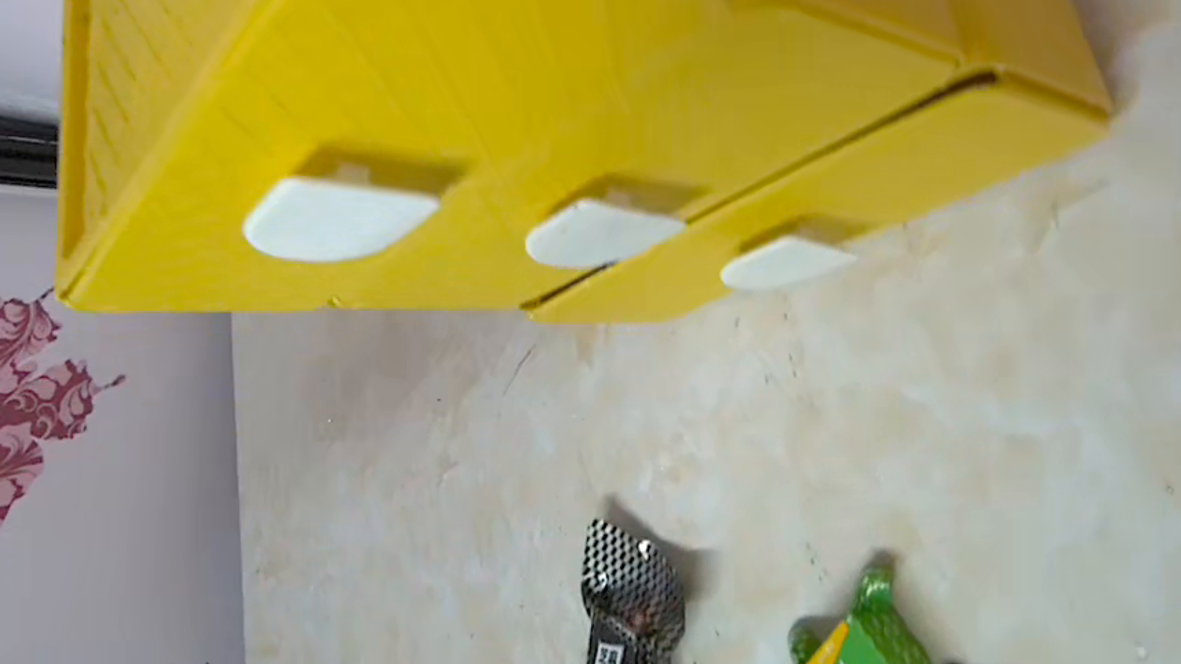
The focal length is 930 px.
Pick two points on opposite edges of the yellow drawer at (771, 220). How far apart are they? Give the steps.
Real span ~ 18.5 cm
Opposite edges: (537, 318), (1065, 98)
Span in pixels = sqrt((1065 - 537)**2 + (318 - 98)**2) = 572 px
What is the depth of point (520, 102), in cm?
18.1
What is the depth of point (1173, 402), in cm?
23.6
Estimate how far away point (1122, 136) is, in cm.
25.1
